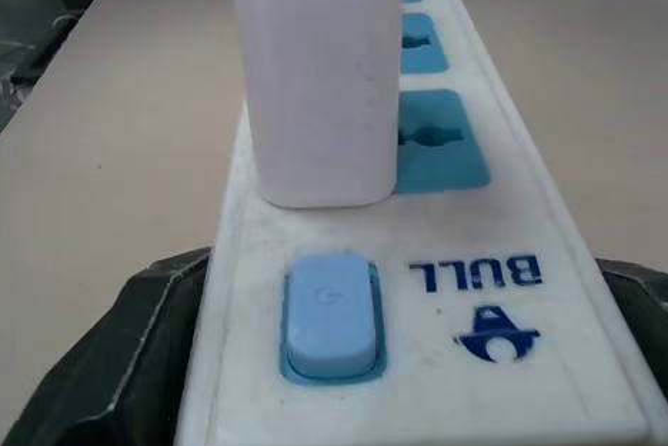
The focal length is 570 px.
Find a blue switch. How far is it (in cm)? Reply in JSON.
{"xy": [331, 316], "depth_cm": 6.8}
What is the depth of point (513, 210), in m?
0.084
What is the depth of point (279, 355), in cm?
6.8
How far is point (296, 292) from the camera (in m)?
0.071
